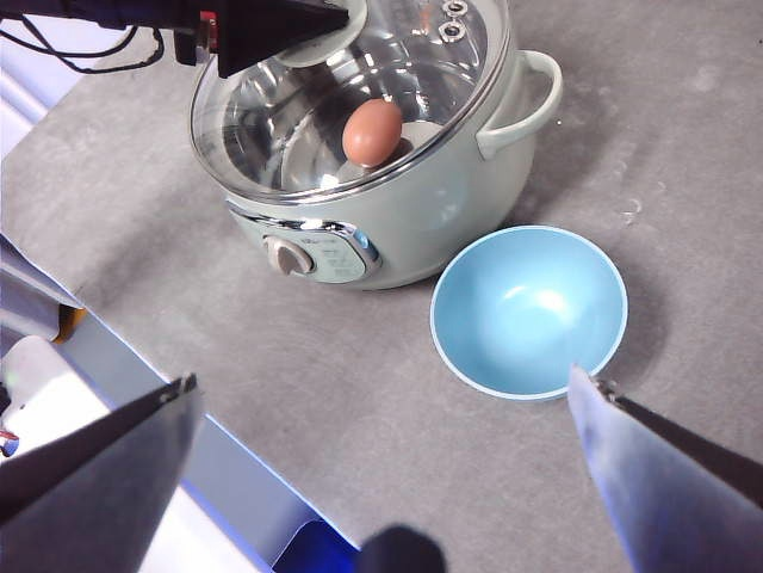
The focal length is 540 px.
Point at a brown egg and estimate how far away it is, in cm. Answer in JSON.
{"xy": [374, 124], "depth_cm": 41.5}
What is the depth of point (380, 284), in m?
0.41
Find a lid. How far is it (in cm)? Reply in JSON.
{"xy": [268, 122], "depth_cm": 45.9}
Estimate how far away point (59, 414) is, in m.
0.51
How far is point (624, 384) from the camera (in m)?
0.35
